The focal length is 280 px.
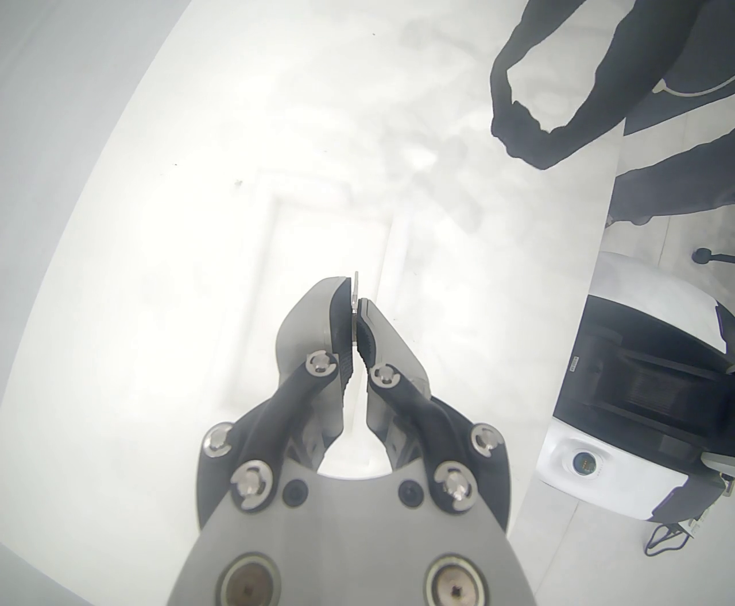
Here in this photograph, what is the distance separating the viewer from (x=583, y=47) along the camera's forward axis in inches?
12.92

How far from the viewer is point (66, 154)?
0.31m

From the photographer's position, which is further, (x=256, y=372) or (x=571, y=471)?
(x=571, y=471)

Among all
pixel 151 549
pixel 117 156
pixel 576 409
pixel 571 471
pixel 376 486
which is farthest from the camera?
pixel 576 409

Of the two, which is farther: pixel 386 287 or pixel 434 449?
pixel 386 287

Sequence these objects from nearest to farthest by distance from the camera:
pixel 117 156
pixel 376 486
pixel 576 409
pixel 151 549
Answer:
pixel 376 486
pixel 151 549
pixel 117 156
pixel 576 409

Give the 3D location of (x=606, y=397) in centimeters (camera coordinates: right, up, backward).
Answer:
(59.5, -22.2, -62.0)

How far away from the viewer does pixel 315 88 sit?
1.049ft

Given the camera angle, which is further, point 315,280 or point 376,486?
point 315,280

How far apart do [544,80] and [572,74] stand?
0.04 metres

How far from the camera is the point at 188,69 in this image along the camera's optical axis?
32.1cm

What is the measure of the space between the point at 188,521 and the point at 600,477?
784 millimetres

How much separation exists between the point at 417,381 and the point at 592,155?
402mm

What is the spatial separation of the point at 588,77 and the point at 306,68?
1.193 ft

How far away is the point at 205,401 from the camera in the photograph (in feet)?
0.94

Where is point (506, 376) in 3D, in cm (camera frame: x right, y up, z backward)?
(16.2, -7.8, -29.3)

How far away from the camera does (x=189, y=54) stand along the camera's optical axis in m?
0.32

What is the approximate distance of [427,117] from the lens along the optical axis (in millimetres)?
318

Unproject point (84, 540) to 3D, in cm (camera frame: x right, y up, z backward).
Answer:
(-31.0, -27.0, -27.3)

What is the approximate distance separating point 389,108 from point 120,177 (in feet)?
1.08

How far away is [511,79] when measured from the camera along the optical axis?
12.70 inches

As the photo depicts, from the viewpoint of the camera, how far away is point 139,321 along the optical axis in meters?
0.29

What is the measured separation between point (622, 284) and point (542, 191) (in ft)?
1.66
